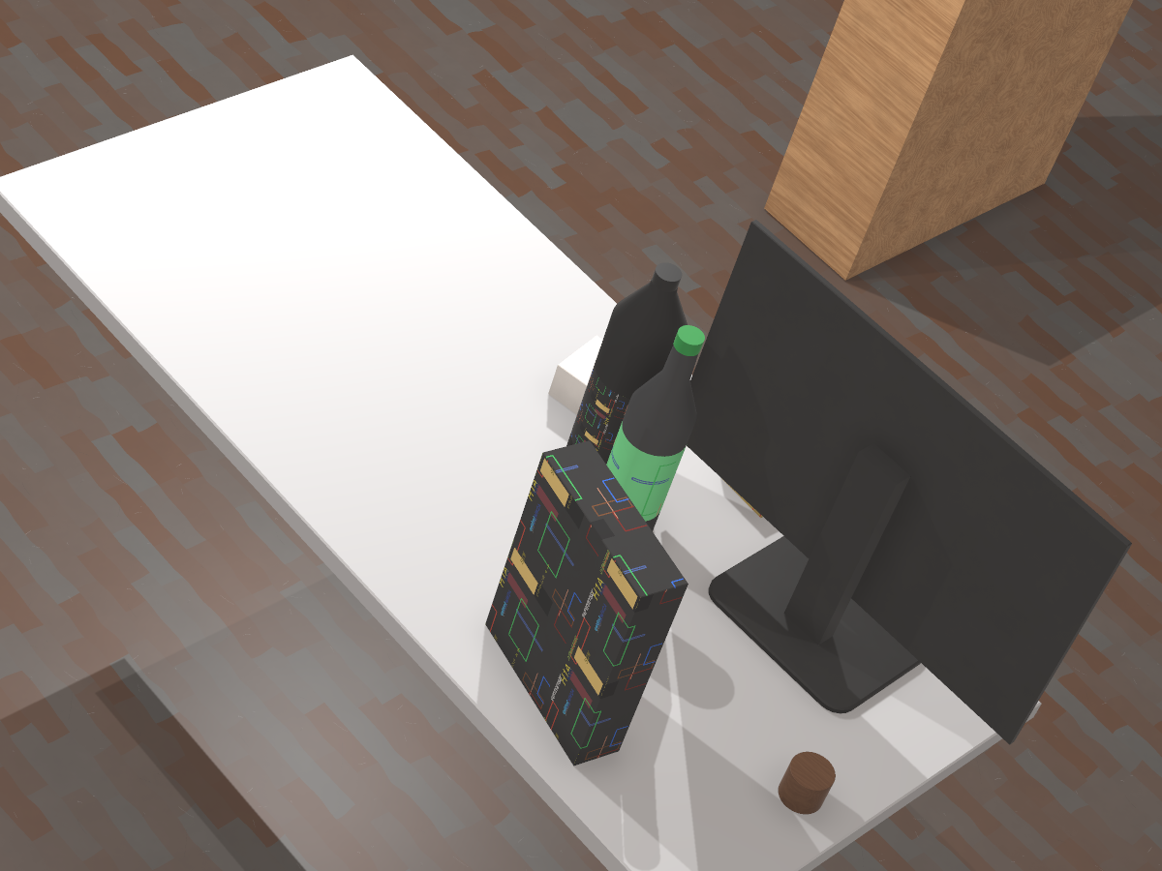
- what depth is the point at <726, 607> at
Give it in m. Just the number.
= 2.85
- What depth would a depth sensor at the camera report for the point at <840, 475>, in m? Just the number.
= 2.75
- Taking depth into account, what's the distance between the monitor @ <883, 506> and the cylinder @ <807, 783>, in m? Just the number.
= 0.30
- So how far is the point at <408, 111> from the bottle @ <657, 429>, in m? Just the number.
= 0.78
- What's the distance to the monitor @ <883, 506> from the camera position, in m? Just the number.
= 2.68
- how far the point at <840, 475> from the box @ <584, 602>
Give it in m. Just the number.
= 0.36
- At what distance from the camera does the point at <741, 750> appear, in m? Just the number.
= 2.72
